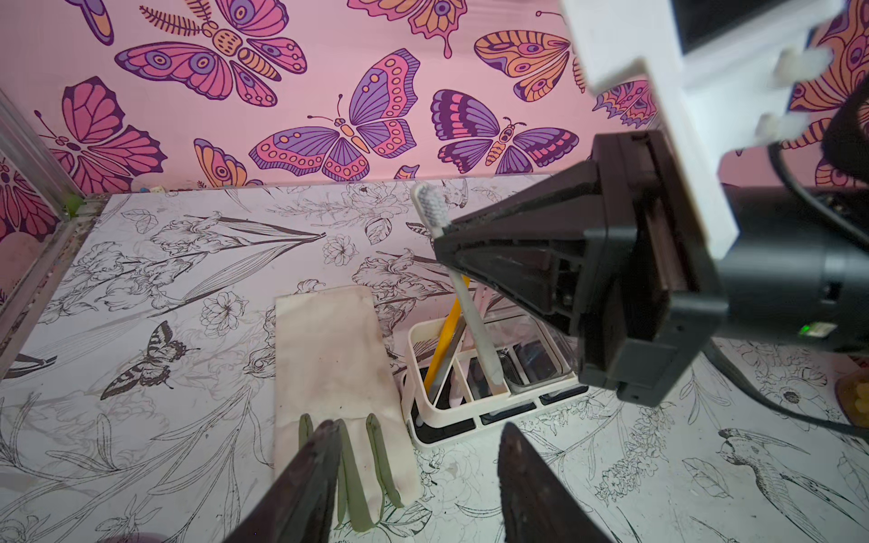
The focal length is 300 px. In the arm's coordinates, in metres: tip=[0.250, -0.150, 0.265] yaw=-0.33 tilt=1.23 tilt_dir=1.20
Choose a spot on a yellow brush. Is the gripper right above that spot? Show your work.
Yellow brush: pixel (451, 323)
Where the gripper would land: (384, 529)
Error right in the image ≈ 0.046 m
Error up in the image ≈ 0.133 m
Image right, in the arm's axes = (cos(yaw), sin(yaw)) = (cos(-0.33), sin(-0.33)) = (0.946, -0.324)
Image up, in the arm's axes = (-sin(yaw), cos(yaw)) = (0.324, 0.946)
Move = error right * image right + error up * image up = 0.046 * (0.946, -0.324) + 0.133 * (0.324, 0.946) = (0.087, 0.111) m
Target = tip + move = (0.250, -0.150) + (0.087, 0.111) = (0.337, -0.039) m
Length of the move = sqrt(0.087^2 + 0.111^2) = 0.141 m
Lined up (within 0.02 m)? 0.141 >= 0.02, so no
